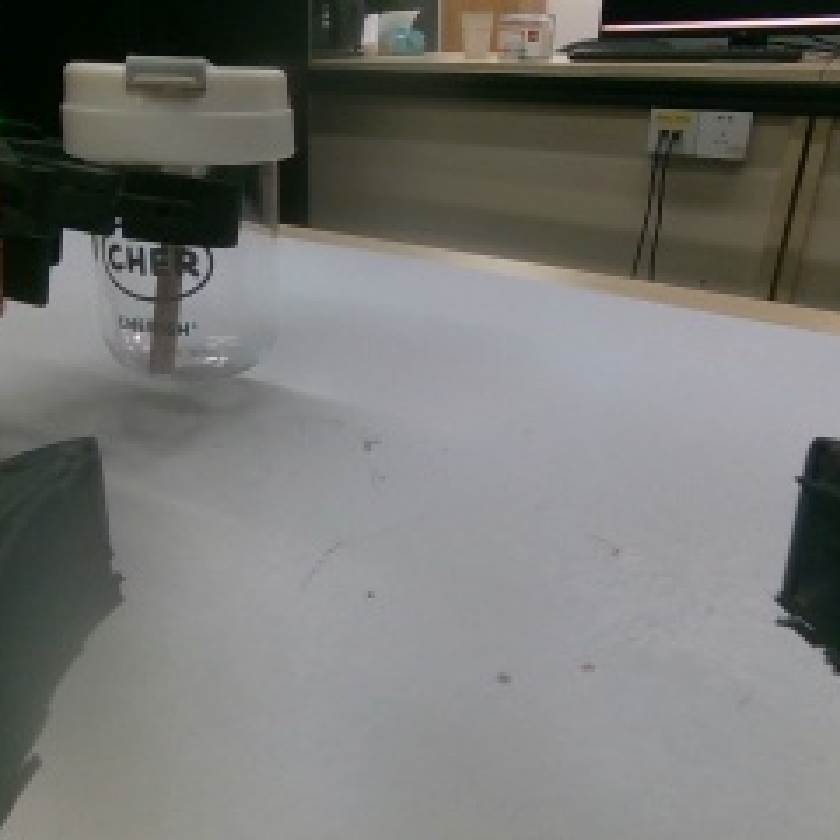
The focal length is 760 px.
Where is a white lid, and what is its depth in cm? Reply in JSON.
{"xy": [173, 113], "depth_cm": 25.2}
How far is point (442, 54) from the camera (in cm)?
172.6
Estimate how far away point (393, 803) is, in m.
0.160
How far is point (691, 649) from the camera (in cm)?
19.9
